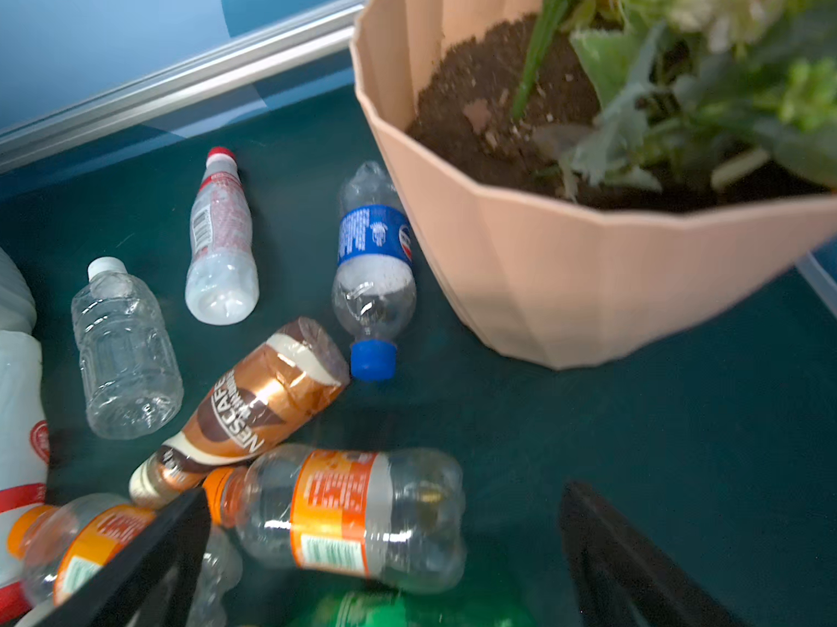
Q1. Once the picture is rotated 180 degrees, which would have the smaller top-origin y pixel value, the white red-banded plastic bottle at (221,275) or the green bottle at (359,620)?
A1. the green bottle

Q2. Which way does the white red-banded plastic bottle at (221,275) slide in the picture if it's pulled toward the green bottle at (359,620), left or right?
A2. right

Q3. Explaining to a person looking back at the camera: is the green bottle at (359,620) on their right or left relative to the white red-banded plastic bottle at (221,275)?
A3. left

